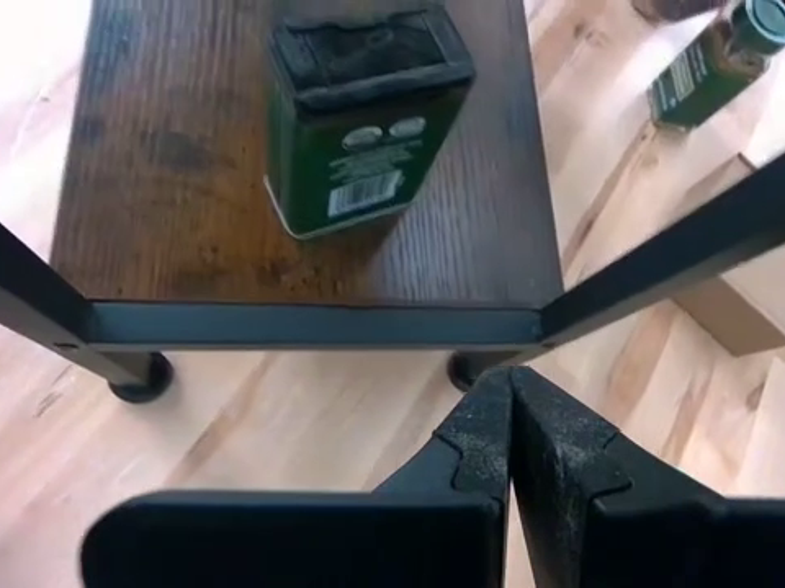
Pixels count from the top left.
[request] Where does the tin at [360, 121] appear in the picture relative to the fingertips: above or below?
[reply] above
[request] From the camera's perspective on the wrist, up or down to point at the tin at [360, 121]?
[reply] up
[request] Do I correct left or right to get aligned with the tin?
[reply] left
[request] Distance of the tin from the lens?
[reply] about 0.158 metres
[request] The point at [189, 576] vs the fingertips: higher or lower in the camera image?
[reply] lower
